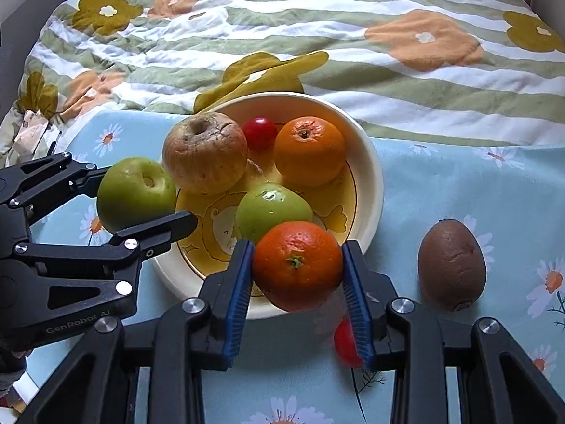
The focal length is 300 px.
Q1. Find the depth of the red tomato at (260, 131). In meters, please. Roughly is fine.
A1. 0.26 m

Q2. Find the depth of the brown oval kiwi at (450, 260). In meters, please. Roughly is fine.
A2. 0.17 m

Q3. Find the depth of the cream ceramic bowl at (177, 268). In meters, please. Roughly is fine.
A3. 0.21 m

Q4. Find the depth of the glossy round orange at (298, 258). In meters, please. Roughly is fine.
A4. 0.10 m

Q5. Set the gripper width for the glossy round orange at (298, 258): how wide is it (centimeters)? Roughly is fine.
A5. 3 cm

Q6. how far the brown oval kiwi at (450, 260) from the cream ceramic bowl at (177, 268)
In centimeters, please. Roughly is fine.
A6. 20 cm

